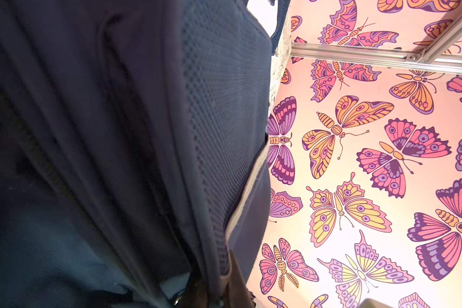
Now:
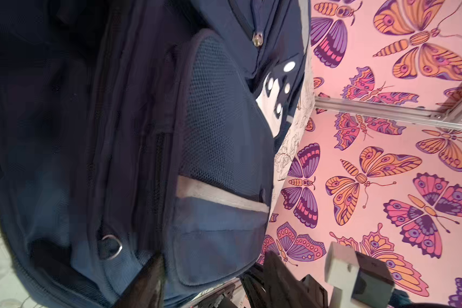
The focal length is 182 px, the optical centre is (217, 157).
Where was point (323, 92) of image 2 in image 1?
[300, 35]
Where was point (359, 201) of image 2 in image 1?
[334, 152]
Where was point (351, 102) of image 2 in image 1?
[328, 47]
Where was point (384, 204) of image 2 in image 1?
[357, 154]
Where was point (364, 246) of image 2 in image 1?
[337, 195]
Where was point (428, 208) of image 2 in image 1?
[396, 153]
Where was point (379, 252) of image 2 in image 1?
[351, 199]
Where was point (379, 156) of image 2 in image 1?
[354, 105]
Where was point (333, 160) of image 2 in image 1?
[310, 114]
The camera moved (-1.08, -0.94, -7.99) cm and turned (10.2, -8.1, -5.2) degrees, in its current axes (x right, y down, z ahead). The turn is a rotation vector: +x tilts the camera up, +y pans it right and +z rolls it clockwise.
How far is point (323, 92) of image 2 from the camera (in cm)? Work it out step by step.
In image 1: (300, 35)
Lens distortion: small, but non-square pixels can throw off triangulation
Depth by eye ≈ 75.2 cm
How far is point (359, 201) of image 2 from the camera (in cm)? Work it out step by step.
In image 1: (334, 152)
Lens distortion: small
Corrected for the turn = (334, 152) rotated by (-10.2, 8.1, 5.2) degrees = (375, 199)
Shift in x = 375 - 359 = 16 px
Pixels from centre = 375 - 217 = 158 px
Depth = (focal length * move right - pixels from centre * move ahead) / shift = (182 * (-1.08) - 158 * (-7.99)) / 16 = (-196.56 - (-1262.42)) / 16 = 1065.86 / 16 = 66.6 cm
